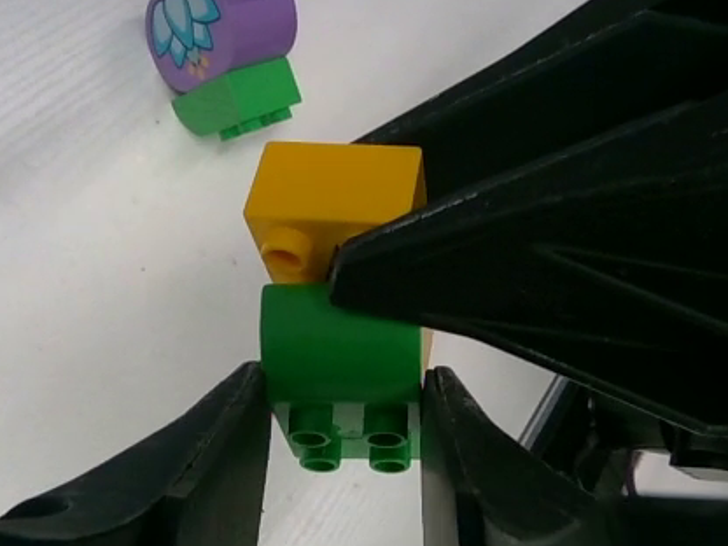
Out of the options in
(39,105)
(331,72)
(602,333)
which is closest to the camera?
(602,333)

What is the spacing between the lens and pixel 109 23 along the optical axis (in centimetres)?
27.8

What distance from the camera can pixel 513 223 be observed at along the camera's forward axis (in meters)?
0.107

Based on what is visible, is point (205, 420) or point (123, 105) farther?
point (123, 105)

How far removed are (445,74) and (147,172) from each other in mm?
200

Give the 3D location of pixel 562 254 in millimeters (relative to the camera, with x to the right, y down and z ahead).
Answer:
(32, -3, 110)

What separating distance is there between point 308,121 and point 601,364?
24.7cm

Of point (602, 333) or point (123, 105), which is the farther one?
point (123, 105)

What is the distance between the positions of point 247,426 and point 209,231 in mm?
195

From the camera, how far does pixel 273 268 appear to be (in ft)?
0.436

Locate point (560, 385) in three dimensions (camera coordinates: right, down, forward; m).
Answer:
(0.137, 0.079, 0.472)

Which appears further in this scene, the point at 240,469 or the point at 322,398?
the point at 322,398

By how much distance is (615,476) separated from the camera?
1.609 ft

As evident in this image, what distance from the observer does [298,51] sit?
0.339 m

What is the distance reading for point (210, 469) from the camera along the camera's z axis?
9.2 cm

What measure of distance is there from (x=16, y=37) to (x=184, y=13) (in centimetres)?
6.2

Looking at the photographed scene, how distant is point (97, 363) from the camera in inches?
10.51

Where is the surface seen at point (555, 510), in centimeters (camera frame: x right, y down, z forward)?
(2.1, 2.6, 7.3)

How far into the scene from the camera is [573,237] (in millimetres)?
107

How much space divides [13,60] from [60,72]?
0.017m

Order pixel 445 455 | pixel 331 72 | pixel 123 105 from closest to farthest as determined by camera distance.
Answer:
pixel 445 455, pixel 123 105, pixel 331 72

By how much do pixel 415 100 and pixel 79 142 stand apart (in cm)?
19.3

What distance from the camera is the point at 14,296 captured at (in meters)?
0.249
